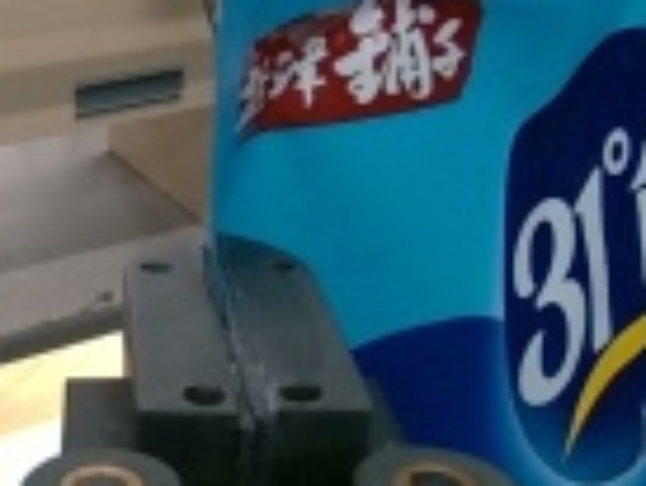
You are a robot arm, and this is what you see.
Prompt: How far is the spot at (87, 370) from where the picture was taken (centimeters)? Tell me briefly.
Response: About 65.9 centimetres.

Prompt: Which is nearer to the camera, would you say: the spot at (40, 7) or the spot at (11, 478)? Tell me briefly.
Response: The spot at (11, 478) is closest.

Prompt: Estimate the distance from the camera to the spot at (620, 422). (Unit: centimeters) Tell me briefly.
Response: Estimated at 18.8 centimetres.

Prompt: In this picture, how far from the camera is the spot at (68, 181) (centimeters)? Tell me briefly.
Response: The spot at (68, 181) sits about 223.7 centimetres away.

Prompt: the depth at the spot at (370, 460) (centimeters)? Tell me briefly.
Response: I'd say 7.7 centimetres.

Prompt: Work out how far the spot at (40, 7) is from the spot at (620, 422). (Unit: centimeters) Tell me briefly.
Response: Best guess: 152.0 centimetres.

